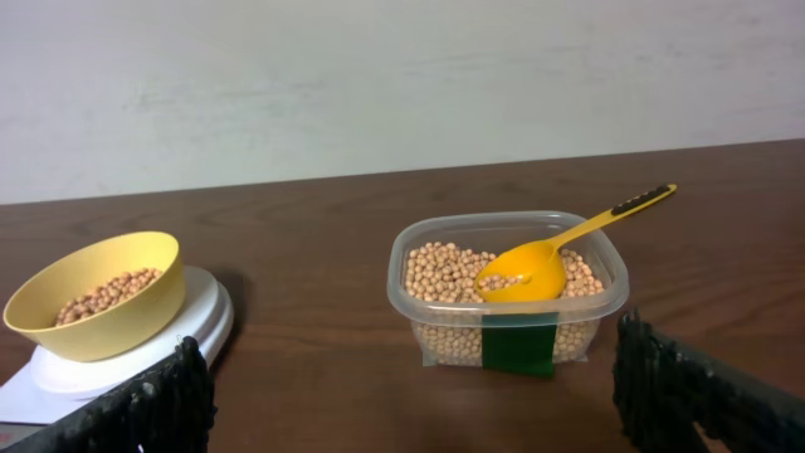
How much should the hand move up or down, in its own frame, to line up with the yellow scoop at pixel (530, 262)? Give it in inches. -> Down 3.2 inches
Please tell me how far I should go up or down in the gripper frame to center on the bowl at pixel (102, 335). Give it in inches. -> Down 4.5 inches
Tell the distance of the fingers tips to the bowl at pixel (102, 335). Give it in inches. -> 10.9 inches
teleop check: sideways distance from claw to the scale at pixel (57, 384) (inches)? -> Left 9.7 inches
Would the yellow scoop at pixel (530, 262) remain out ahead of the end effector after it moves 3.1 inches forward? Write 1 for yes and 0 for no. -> 1
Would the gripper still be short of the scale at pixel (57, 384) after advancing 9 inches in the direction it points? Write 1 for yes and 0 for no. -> 0
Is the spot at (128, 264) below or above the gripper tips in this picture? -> Above
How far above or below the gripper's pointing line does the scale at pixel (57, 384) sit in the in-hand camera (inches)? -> Down 6.0 inches
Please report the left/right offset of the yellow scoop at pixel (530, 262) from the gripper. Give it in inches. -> Right 3.8 inches
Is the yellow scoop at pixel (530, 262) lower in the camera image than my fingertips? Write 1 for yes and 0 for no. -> 0
